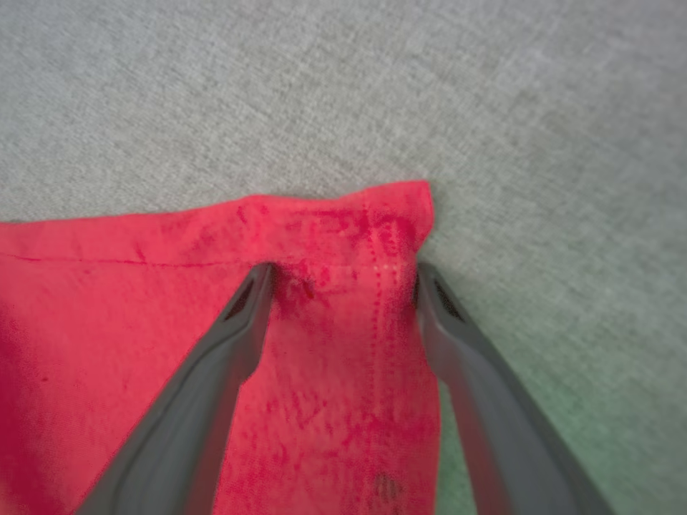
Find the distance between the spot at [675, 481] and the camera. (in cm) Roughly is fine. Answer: ~8 centimetres
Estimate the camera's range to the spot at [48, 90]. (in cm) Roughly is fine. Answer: ~11 centimetres
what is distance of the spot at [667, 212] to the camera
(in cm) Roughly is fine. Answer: ~8 centimetres
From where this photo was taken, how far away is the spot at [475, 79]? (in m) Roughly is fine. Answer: ~0.09 metres
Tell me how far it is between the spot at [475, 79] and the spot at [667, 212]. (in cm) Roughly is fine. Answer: ~5 centimetres
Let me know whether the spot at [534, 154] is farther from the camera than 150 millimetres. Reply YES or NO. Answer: NO
